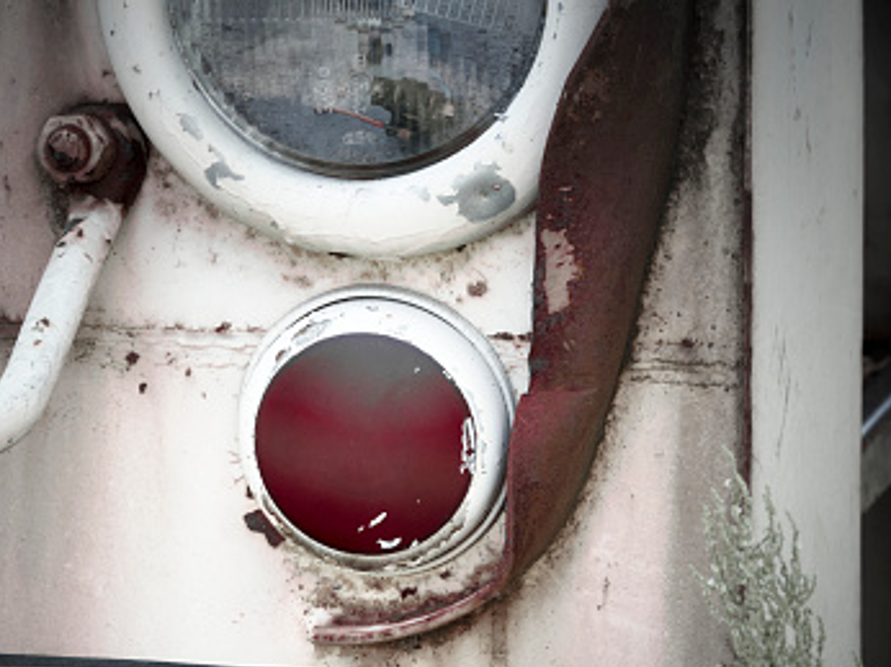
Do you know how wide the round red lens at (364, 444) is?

Approximately 11.2 centimeters

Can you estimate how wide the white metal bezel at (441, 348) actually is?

Approximately 14.3 centimeters

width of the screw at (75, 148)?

Approximately 4.2 centimeters

